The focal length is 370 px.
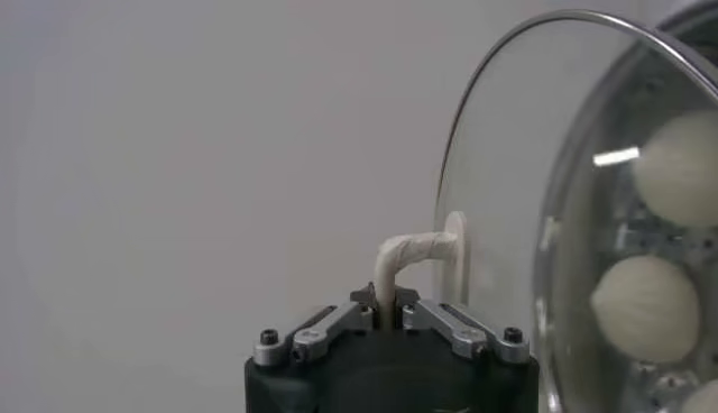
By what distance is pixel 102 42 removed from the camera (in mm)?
573

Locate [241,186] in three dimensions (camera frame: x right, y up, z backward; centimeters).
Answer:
(-17.1, 3.0, -53.1)

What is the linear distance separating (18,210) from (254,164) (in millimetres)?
344

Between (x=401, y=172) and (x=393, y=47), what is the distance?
205 mm

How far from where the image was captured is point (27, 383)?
1.588ft

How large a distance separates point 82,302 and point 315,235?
33.5cm

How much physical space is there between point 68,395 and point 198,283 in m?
0.219

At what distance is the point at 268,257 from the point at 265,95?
0.800 ft

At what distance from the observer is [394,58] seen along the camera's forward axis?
0.573 metres

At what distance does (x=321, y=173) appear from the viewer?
0.534 meters

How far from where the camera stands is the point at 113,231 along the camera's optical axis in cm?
52.0

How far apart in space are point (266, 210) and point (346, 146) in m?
0.147

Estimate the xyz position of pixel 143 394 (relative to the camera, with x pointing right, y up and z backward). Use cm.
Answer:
(-29.0, -24.8, -48.6)

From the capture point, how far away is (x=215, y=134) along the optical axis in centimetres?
54.5

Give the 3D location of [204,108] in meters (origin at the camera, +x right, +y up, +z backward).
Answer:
(-0.235, 0.150, -0.553)

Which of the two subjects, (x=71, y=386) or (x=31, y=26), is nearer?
(x=71, y=386)

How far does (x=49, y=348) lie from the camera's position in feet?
1.615

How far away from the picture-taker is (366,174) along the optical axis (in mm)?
532

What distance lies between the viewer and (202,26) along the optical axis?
23.02 inches

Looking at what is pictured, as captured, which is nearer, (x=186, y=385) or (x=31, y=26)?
(x=186, y=385)
